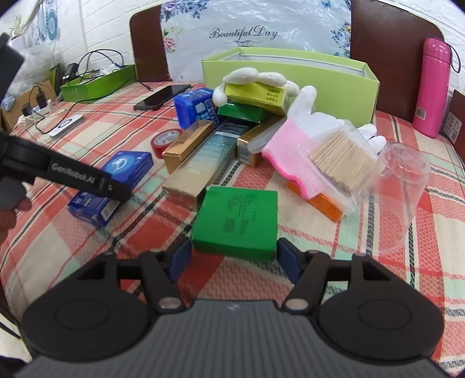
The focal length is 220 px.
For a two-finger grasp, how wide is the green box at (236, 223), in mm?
About 53 mm, judging by the image.

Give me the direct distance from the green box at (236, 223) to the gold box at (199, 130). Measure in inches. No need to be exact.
About 6 in apart.

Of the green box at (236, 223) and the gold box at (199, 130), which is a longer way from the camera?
Probably the gold box.

